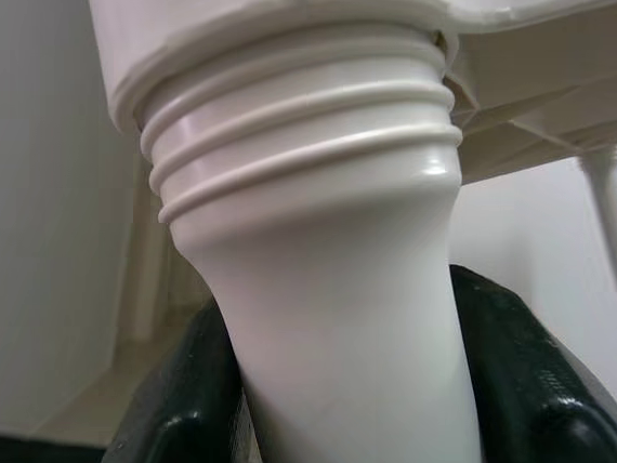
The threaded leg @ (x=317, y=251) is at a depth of 6 centimetres.
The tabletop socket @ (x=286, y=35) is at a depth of 5 centimetres.
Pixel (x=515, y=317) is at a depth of 7 centimetres.
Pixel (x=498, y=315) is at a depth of 7 centimetres.
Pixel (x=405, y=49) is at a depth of 6 centimetres.
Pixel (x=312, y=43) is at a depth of 5 centimetres.
